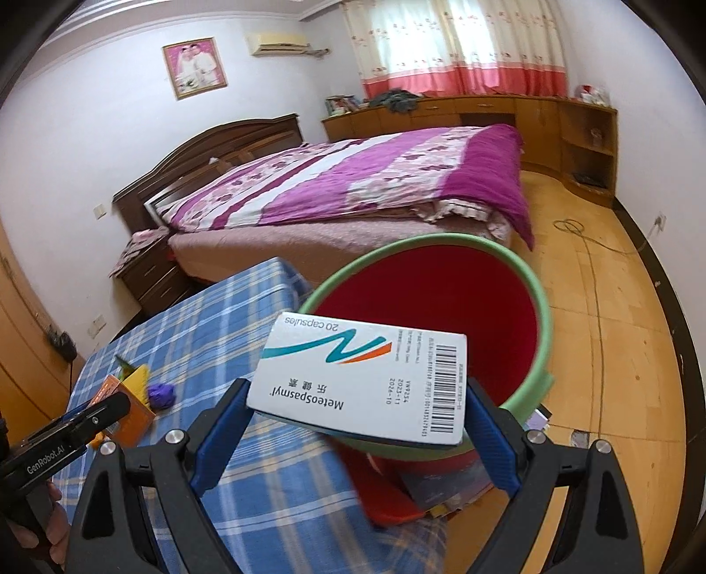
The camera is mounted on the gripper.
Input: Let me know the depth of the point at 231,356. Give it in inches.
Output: 11.8 in
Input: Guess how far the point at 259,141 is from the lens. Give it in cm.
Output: 216.7 cm
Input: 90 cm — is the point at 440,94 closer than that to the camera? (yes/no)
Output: no
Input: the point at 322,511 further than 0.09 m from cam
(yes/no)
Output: yes
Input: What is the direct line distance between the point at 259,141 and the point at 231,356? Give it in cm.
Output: 261.9 cm
